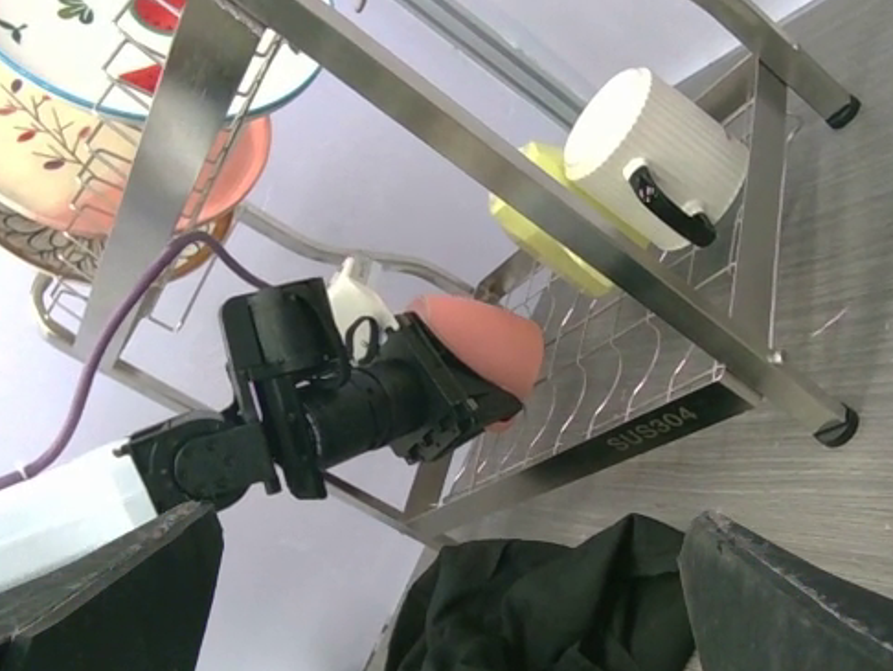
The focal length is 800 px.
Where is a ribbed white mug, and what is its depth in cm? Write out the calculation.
Location: (653, 157)
Edge pixels: (584, 108), (726, 210)
Apparent size = sqrt((726 - 584)**2 + (210 - 108)**2) = 175 px
Physical size ~ 12.1 cm
Distance from the camera = focal length * physical size / apparent size = 800 * 12.1 / 175 = 55.3 cm
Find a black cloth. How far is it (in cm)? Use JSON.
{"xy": [539, 651], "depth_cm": 47.6}
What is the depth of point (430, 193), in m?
0.90
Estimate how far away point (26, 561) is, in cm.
42.4
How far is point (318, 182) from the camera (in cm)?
85.4
